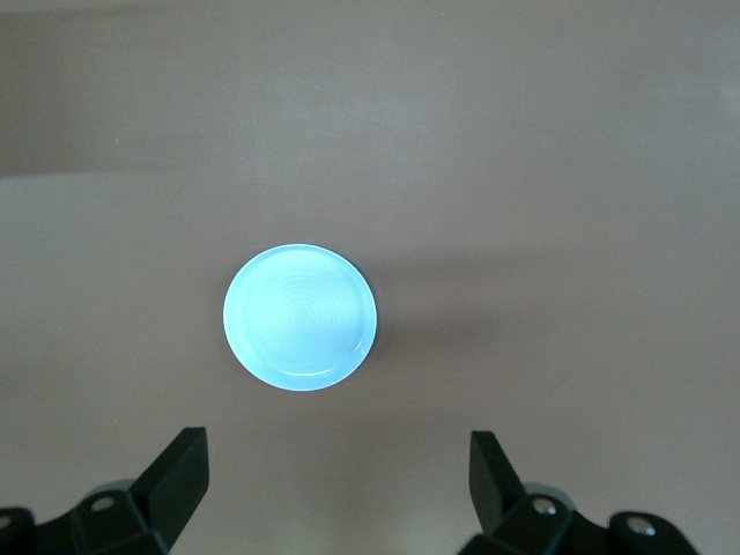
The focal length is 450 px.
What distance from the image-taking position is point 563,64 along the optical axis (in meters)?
0.503

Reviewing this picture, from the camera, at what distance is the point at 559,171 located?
0.525m

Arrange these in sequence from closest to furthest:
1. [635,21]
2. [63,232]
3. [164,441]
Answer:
[635,21], [63,232], [164,441]

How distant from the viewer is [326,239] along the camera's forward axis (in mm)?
540

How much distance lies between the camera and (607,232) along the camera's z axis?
0.539m

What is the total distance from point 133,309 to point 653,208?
64.8 cm

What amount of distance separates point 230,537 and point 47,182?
517mm

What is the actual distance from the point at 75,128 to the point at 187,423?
1.261 feet

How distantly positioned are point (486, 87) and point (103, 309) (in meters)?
0.533

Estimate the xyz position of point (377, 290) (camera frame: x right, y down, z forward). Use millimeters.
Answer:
(6, 14, 552)

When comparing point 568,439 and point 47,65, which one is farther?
point 568,439

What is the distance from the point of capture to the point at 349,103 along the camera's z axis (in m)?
0.510

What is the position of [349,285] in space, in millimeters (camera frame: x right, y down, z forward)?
(-28, 7, 547)

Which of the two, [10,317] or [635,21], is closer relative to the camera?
[635,21]

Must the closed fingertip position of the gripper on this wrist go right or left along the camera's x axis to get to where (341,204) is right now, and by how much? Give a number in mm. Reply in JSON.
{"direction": "left", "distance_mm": 26}

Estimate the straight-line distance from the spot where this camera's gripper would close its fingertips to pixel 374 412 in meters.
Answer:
0.434

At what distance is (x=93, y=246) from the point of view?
1.767 feet

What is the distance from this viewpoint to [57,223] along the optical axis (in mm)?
533

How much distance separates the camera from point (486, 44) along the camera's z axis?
49.8 cm

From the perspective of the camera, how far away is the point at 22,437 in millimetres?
584

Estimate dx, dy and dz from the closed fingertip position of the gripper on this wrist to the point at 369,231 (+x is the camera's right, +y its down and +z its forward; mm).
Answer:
(7, -117, 374)

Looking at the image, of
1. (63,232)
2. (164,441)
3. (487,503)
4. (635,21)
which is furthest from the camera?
(164,441)

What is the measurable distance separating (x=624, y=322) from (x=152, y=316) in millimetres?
594

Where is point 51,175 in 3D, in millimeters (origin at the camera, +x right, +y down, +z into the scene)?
(-380, -123, 523)

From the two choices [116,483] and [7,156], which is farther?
[116,483]

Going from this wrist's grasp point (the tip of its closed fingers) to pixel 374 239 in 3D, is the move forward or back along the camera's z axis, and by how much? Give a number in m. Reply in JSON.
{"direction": "forward", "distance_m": 0.376}

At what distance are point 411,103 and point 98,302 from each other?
1.475ft
